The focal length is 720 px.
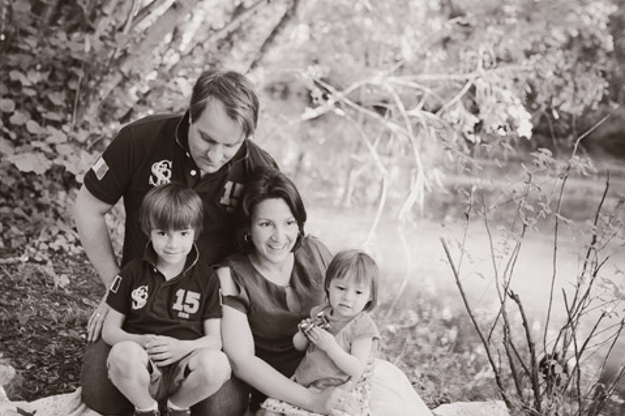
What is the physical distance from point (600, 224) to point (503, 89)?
260 cm

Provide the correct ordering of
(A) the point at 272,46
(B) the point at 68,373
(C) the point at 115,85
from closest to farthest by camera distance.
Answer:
(B) the point at 68,373 → (C) the point at 115,85 → (A) the point at 272,46

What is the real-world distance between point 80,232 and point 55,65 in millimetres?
2041

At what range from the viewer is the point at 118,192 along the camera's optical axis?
268 cm

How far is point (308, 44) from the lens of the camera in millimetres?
8461

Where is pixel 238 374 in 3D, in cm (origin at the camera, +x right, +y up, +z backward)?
(-27, -60, -255)

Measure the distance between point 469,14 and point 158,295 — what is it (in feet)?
22.4

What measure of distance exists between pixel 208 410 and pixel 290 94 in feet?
30.4

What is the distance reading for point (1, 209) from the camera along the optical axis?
4.26 m

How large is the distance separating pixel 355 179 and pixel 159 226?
207 inches

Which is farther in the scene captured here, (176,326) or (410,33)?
(410,33)

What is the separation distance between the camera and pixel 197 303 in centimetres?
248

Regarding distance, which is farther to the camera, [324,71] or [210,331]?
[324,71]

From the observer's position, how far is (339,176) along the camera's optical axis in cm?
925

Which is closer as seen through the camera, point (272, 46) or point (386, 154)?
point (272, 46)

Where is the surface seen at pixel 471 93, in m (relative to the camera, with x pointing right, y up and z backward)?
(1.59, 1.14, -7.29)

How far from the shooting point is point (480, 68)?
5399mm

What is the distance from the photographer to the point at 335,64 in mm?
8257

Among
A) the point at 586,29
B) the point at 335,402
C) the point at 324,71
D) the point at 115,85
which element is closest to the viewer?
the point at 335,402

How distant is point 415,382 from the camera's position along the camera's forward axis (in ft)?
11.4

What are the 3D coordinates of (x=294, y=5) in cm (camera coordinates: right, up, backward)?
(-16, 167, -598)

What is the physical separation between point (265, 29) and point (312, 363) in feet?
19.0

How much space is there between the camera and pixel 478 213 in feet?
11.0
